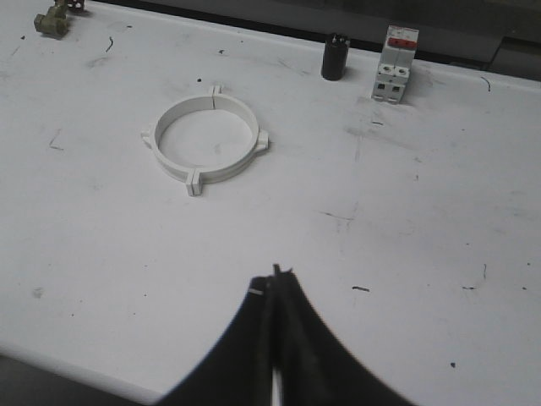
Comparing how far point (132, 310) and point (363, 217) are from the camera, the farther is point (363, 217).
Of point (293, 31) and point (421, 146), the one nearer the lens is point (421, 146).
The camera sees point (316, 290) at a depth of 38.3 cm.
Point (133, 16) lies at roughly 63.0 cm from the camera.
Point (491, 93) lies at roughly 53.5 cm from the camera.
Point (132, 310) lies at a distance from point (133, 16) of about 45.8 cm.
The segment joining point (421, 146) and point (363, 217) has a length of 12.4 cm.
